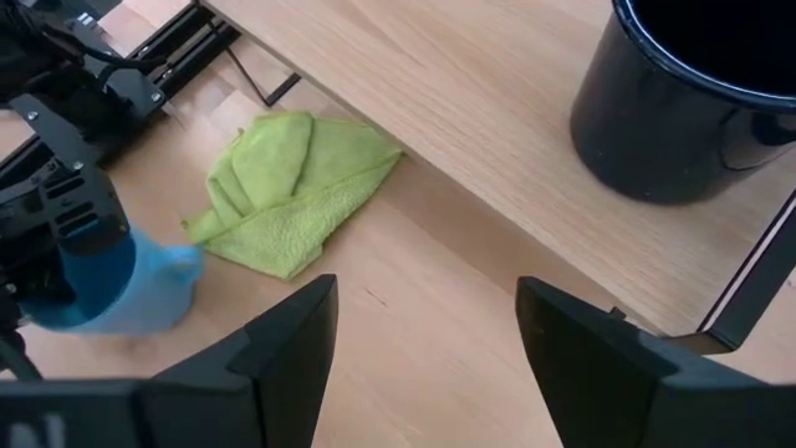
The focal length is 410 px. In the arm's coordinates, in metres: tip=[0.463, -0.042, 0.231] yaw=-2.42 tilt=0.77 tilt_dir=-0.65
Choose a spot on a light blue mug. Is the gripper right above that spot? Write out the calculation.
Light blue mug: pixel (111, 285)
Where the gripper would land: (469, 356)
Gap right in the image ≈ -0.252 m
Gap up in the image ≈ 0.044 m
Image right, in the arm's axes = (cos(yaw), sin(yaw)) = (cos(-2.42), sin(-2.42)) = (-0.751, -0.661)
Image up, in the arm's axes = (-sin(yaw), cos(yaw)) = (0.661, -0.751)
Move = gap right · image right + gap up · image up = -0.252 · (-0.751, -0.661) + 0.044 · (0.661, -0.751) = (0.218, 0.134) m
New position = tip + move = (0.463, -0.042) + (0.218, 0.134) = (0.681, 0.092) m
Length of the move = √(0.218² + 0.134²) = 0.256 m
Lined up (within 0.02 m)? 0.256 ≥ 0.02, so no
